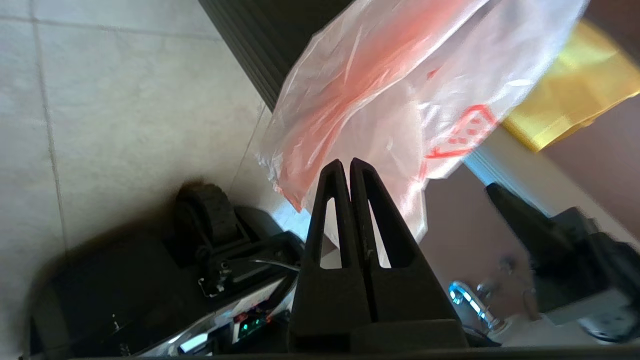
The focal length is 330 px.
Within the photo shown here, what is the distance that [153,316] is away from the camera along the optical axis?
45.2 centimetres

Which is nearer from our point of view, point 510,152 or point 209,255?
point 209,255

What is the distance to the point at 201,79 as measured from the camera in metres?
0.461

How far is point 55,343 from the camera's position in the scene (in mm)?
501

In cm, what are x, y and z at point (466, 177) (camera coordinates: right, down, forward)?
(50.7, -1.3, 113.1)

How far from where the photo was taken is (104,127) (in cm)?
42.3

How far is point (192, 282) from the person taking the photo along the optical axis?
1.571ft

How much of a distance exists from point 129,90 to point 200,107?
0.354 ft

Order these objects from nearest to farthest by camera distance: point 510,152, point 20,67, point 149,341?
1. point 20,67
2. point 149,341
3. point 510,152

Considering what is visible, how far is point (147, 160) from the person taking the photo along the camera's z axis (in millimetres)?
511

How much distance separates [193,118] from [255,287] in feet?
0.916

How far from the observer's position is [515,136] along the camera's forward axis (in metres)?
0.791

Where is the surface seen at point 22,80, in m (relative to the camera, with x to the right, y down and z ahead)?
(-0.301, -0.101, 0.331)

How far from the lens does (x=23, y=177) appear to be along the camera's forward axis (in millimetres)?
411

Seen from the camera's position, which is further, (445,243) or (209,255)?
(445,243)

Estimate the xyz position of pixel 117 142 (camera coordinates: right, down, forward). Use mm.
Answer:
(-281, -54, 452)

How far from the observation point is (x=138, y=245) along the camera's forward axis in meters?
0.548

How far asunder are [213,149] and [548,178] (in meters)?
0.743

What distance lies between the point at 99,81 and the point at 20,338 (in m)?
0.648

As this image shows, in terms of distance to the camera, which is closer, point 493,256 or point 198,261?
point 198,261

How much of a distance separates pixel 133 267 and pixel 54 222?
5.25 inches

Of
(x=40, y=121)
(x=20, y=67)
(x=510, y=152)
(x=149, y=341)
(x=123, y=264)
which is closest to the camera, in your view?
(x=20, y=67)

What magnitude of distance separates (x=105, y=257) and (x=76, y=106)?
0.905 ft
